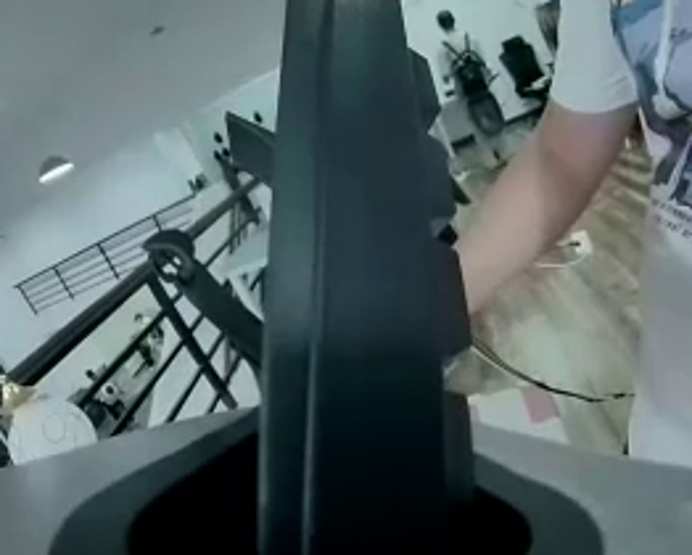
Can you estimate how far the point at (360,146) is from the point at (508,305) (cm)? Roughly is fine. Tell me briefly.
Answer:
Approximately 226 centimetres.
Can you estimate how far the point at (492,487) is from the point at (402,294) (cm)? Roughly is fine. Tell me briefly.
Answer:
Approximately 4 centimetres.
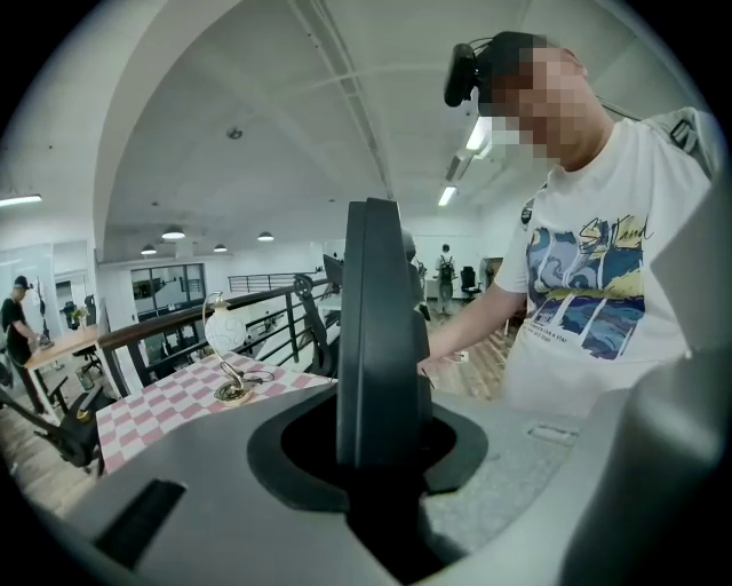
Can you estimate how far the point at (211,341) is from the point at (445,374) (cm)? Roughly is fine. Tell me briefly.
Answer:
Approximately 219 centimetres.
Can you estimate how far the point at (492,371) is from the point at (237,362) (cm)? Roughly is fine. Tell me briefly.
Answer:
Approximately 254 centimetres.
